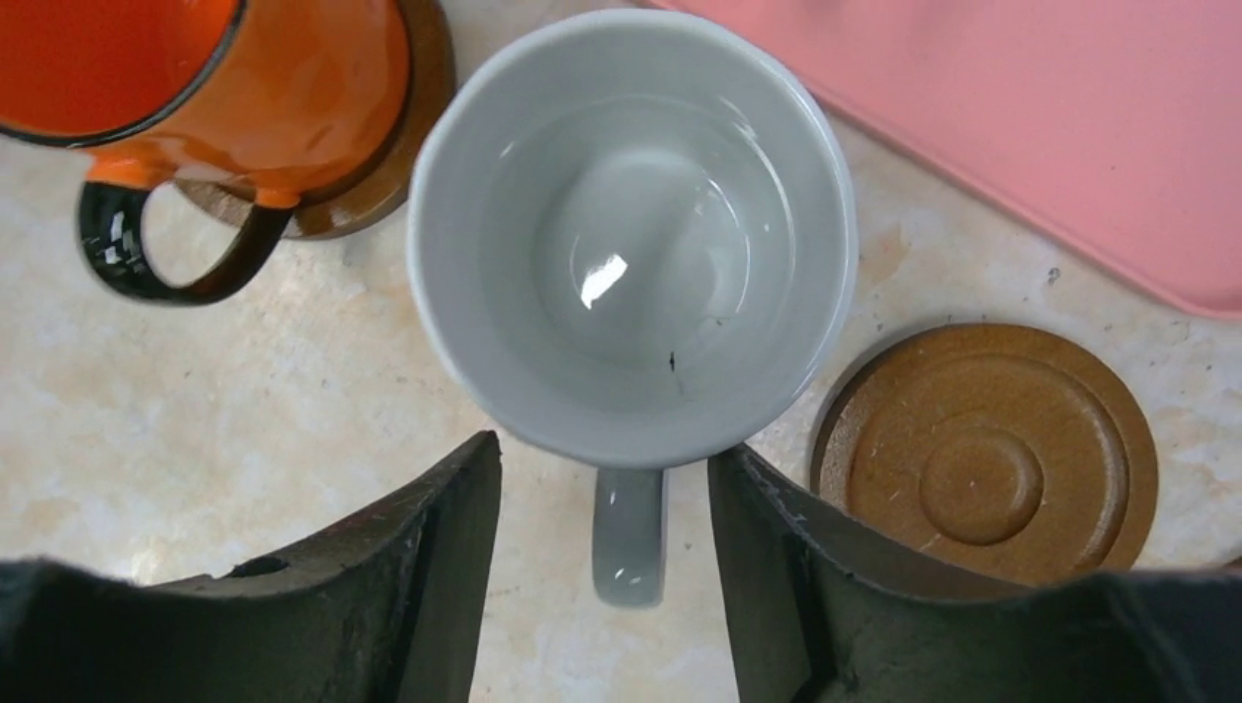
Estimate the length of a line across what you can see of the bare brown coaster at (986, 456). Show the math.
Actual span ≈ 10.6 cm
Opposite edges: (841, 393), (1154, 501)
Apparent span = √((1154 - 841)² + (501 - 393)²) = 331 px
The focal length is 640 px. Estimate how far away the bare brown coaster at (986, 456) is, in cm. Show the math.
Distance from the camera = focal length × actual span / apparent span = 640 × 10.6 / 331 = 20.5 cm
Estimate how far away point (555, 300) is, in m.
0.148
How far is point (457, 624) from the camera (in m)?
0.105
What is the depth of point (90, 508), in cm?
23.8
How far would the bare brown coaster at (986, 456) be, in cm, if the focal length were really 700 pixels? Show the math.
Distance from the camera = focal length × actual span / apparent span = 700 × 10.6 / 331 = 22.4 cm
